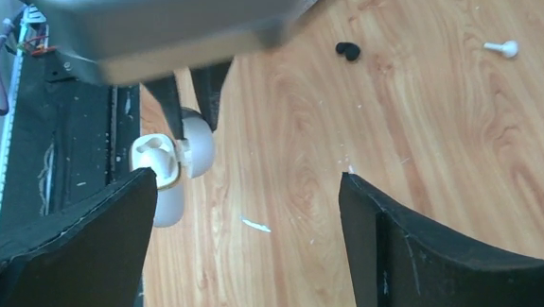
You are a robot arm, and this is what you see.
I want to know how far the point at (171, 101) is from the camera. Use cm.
17.7 centimetres

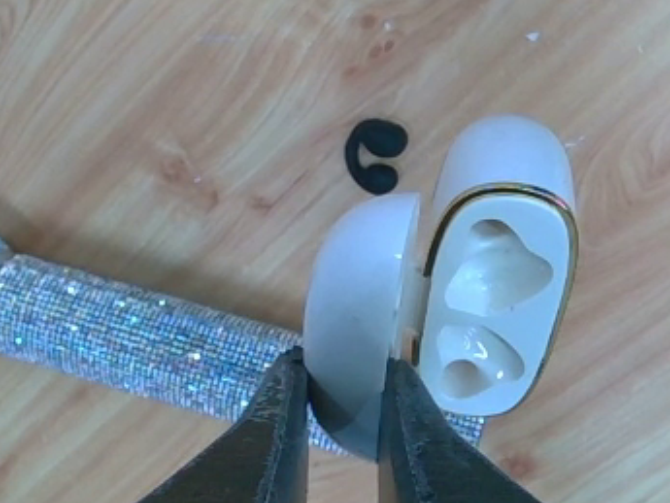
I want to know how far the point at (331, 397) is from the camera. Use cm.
13.2 centimetres

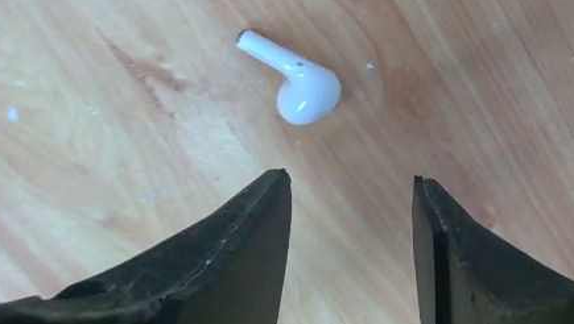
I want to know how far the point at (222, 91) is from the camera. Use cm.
16.9 centimetres

